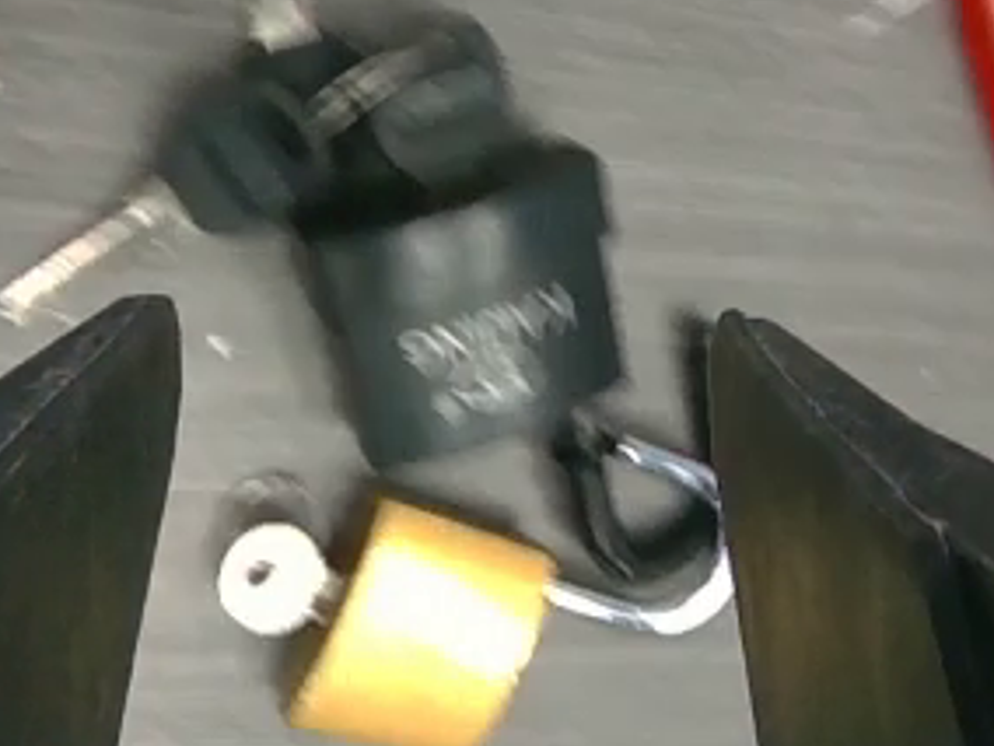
How wide is the black padlock near (463, 299), for grasping purposes in m?
0.05
